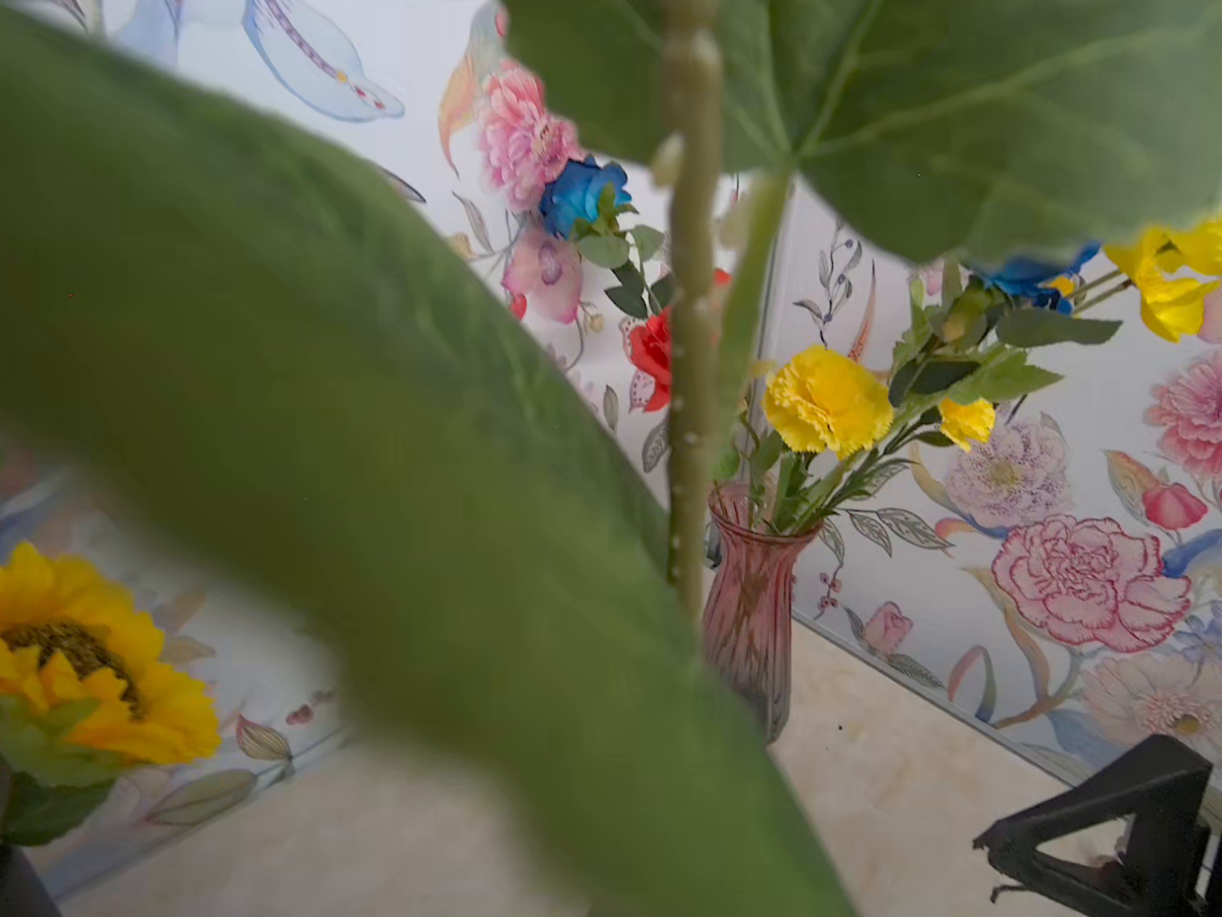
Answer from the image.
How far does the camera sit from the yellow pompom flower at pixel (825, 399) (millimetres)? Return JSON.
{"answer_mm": 358}

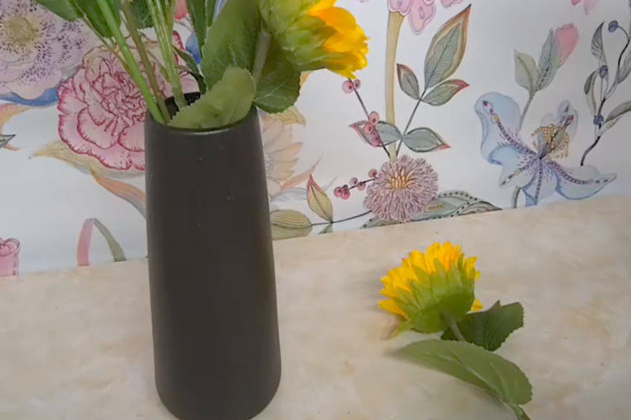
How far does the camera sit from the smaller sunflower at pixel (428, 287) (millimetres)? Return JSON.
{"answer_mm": 439}

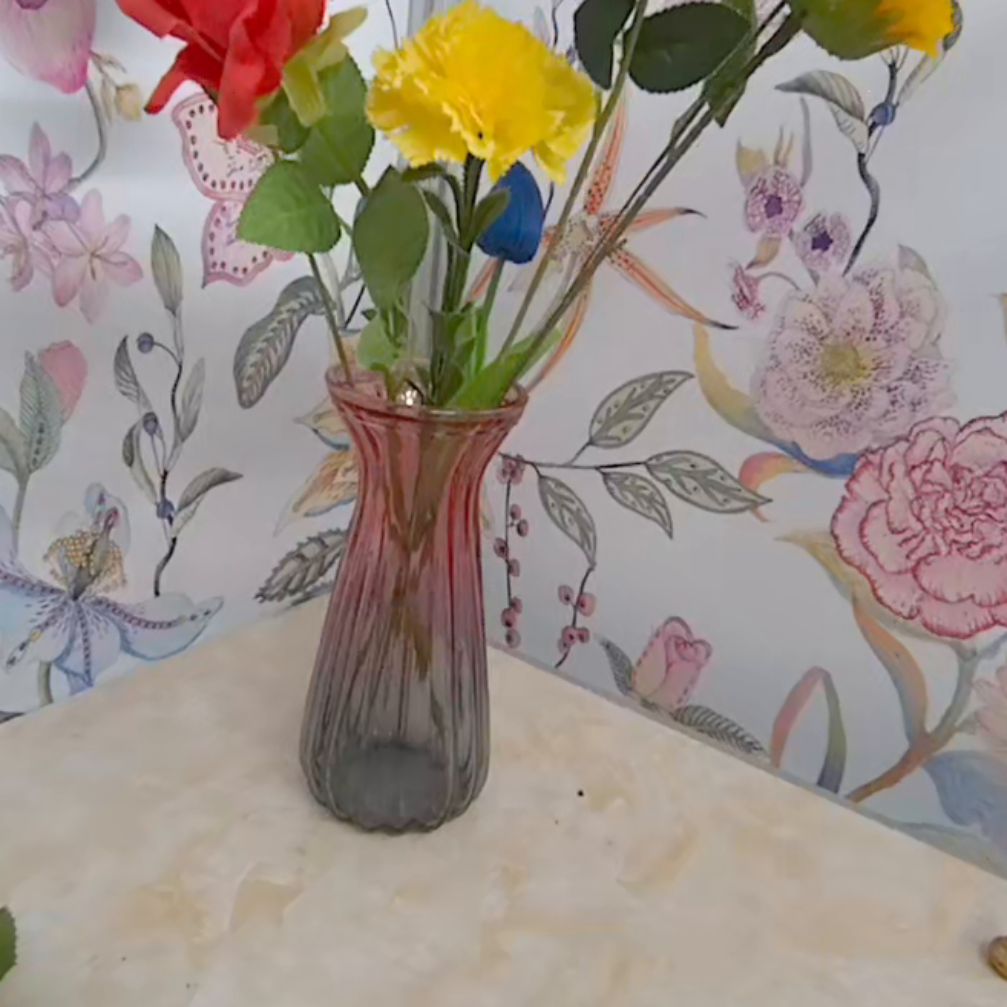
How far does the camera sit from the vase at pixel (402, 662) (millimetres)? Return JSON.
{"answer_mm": 510}

